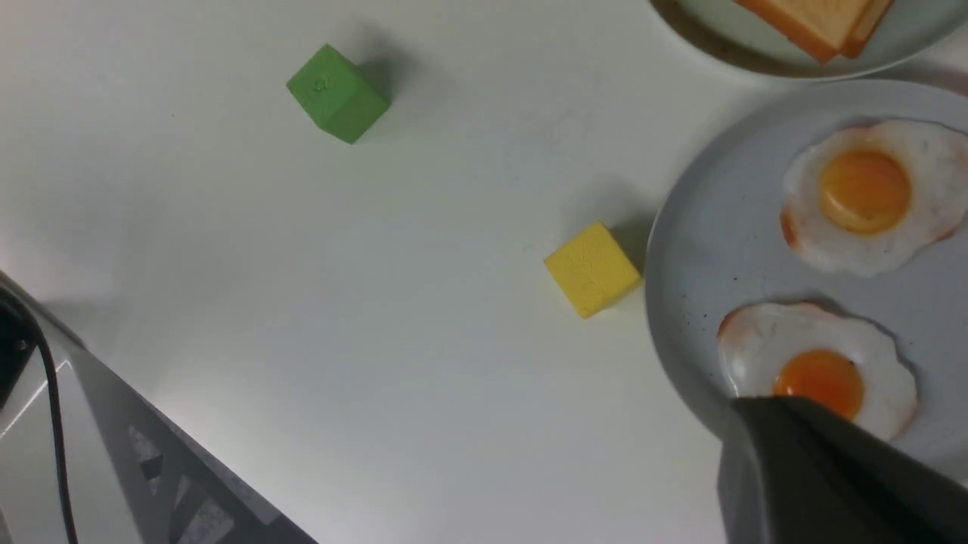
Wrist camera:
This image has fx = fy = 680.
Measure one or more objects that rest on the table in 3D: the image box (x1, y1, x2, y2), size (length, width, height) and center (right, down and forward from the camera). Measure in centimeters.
1. green cube: [287, 45, 389, 144], [3.7, 3.5, 4.5], [-8.1, -10.1, 40.7] cm

